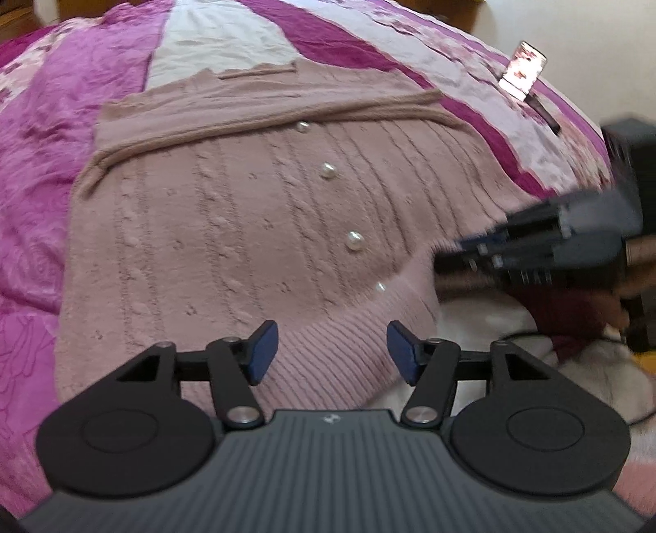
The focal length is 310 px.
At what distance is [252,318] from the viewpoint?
0.191 metres

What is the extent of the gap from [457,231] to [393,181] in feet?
0.256

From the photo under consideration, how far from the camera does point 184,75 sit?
15.42 inches

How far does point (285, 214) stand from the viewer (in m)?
0.232

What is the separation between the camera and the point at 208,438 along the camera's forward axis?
49 millimetres

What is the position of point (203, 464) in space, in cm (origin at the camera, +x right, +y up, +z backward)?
(-2.4, -4.0, -4.3)

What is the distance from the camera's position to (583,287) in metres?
0.124

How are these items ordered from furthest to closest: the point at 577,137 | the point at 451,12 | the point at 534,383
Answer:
1. the point at 451,12
2. the point at 577,137
3. the point at 534,383

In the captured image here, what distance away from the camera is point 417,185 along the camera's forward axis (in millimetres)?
284

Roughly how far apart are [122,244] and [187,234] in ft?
0.166

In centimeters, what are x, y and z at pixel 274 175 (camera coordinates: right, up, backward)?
(-5.0, 6.5, -24.9)

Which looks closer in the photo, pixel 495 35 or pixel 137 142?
pixel 137 142

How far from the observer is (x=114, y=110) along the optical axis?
287 millimetres

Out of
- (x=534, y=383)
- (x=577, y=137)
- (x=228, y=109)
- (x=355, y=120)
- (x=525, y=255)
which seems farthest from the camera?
(x=577, y=137)

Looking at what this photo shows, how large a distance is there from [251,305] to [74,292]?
126 millimetres

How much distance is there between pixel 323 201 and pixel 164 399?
0.205 m

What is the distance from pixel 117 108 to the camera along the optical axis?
28.9 centimetres

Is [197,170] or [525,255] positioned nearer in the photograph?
[525,255]

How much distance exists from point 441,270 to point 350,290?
0.229 ft

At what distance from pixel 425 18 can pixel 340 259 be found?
4.647 ft

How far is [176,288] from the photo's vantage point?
0.180 meters

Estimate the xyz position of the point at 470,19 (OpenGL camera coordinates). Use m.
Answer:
(1.106, 1.875, -1.731)

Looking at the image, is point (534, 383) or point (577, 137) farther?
point (577, 137)
